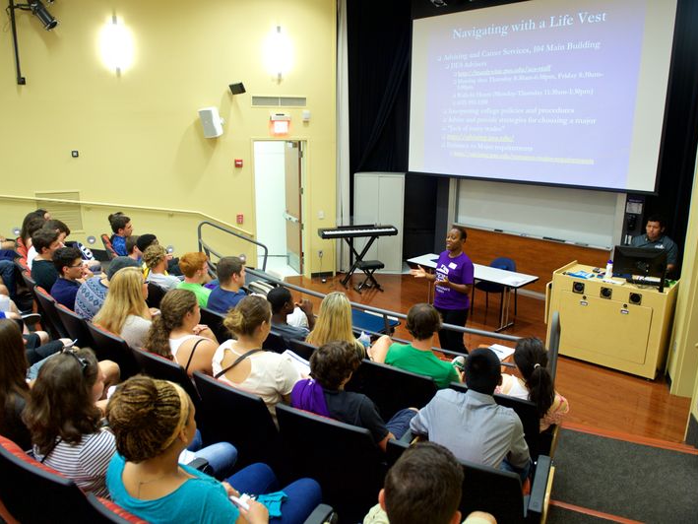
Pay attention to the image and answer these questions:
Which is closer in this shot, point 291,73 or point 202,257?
point 202,257

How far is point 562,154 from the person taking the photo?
729 cm

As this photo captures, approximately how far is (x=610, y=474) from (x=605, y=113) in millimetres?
4523

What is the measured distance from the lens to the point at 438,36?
8.34 meters

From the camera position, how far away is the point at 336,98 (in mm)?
9241

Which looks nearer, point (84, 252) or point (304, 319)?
point (304, 319)

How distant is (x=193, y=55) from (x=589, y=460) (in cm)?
729

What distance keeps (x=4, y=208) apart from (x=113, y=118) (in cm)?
193

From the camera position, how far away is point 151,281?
4.76m

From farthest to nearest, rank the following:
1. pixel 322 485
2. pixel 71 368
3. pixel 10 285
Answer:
pixel 10 285 → pixel 322 485 → pixel 71 368

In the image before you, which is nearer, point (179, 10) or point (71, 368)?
point (71, 368)

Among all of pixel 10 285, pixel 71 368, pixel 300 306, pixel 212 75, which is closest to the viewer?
pixel 71 368

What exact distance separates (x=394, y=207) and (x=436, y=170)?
1083mm

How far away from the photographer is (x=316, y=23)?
8770 millimetres

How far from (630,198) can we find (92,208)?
7300mm

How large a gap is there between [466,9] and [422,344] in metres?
6.15

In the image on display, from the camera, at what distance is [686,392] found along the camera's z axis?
541cm

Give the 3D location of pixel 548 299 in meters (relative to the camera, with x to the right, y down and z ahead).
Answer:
(2.28, 0.43, 6.50)

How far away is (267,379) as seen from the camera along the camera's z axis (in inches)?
113

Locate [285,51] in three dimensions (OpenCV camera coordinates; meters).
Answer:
(-0.98, -3.22, 8.68)

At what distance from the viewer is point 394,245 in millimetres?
9622

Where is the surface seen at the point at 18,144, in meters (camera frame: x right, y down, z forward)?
(-4.53, -1.61, 7.74)

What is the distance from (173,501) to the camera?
1762mm
